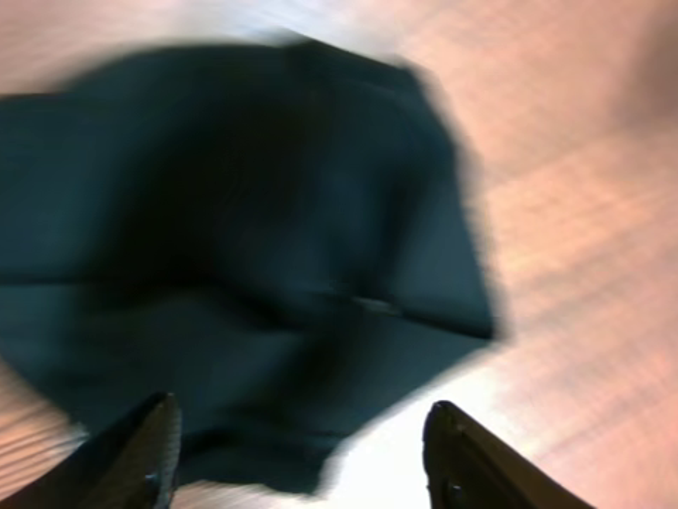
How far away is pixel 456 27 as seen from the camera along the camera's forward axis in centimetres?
22.5

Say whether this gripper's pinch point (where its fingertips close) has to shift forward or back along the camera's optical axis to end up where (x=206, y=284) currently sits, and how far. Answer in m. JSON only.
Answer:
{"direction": "forward", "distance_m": 0.142}

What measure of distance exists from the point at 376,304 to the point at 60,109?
0.607ft

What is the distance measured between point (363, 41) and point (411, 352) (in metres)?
0.168

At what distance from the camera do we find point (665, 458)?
328mm

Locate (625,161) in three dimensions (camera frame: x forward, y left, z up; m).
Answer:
(0.260, -0.155, 0.050)

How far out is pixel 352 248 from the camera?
0.804ft

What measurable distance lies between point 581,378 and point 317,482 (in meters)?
0.177

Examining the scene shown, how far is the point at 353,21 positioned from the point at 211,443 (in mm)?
238

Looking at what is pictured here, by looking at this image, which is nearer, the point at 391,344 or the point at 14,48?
the point at 14,48

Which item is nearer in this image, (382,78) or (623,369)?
(382,78)

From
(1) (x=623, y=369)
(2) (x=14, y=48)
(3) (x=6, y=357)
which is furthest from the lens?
(1) (x=623, y=369)

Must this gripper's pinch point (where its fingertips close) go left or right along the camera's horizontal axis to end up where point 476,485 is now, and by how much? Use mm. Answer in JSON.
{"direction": "right", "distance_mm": 29}

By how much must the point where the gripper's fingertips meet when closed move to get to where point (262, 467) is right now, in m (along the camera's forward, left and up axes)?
(0.177, 0.039, -0.094)

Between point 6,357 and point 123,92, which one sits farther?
point 6,357

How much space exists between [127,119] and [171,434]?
169 millimetres

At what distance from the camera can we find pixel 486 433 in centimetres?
7.7

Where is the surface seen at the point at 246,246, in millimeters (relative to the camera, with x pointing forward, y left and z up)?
(235, 48, 4)

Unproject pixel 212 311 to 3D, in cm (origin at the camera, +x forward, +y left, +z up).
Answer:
(24.1, 6.8, -3.1)

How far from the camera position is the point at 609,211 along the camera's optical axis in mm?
267

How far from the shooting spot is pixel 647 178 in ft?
0.873

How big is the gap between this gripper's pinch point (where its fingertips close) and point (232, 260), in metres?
0.151

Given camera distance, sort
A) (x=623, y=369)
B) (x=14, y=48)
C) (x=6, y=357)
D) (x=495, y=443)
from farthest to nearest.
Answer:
1. (x=623, y=369)
2. (x=6, y=357)
3. (x=14, y=48)
4. (x=495, y=443)

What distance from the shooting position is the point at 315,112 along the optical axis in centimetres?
22.4

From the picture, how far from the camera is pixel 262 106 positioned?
219mm

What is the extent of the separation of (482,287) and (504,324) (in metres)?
0.029

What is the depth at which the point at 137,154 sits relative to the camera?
0.704ft
